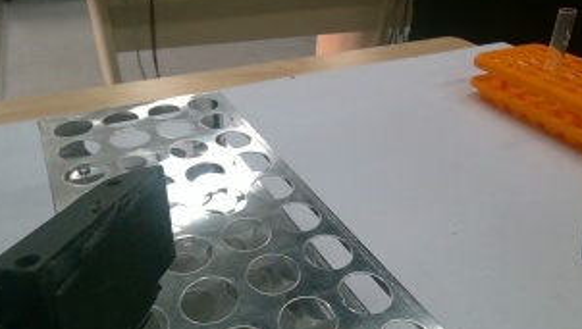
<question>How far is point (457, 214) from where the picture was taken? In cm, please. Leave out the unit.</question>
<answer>29.3</answer>
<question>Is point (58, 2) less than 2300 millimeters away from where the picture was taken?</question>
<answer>No.</answer>
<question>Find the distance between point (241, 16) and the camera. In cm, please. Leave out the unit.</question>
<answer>164.7</answer>
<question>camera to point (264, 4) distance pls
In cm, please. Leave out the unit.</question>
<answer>166.2</answer>
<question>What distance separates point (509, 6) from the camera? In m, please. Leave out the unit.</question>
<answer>1.287</answer>
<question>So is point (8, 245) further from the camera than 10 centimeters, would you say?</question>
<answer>Yes.</answer>
